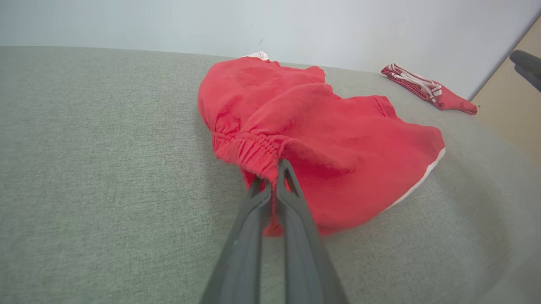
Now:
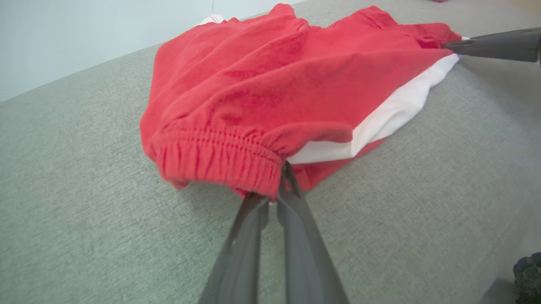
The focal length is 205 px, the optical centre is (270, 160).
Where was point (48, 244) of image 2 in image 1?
[77, 182]
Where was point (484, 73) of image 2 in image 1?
[451, 179]
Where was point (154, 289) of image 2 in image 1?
[153, 245]
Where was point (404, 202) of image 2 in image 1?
[356, 251]
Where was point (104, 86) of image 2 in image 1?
[158, 75]
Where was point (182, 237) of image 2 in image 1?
[187, 215]
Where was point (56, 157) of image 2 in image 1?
[104, 116]
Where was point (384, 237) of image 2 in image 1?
[333, 269]
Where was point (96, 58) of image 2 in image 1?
[149, 42]
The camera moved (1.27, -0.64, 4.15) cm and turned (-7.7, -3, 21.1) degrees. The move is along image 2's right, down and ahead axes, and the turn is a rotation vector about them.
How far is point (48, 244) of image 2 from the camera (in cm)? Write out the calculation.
Match in image 1: (77, 182)
Lens distortion: too large to triangulate
Estimated depth ~ 12.0 cm
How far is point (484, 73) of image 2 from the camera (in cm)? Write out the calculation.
Match in image 1: (451, 179)
Lens distortion: too large to triangulate
Estimated depth ~ 20.4 cm
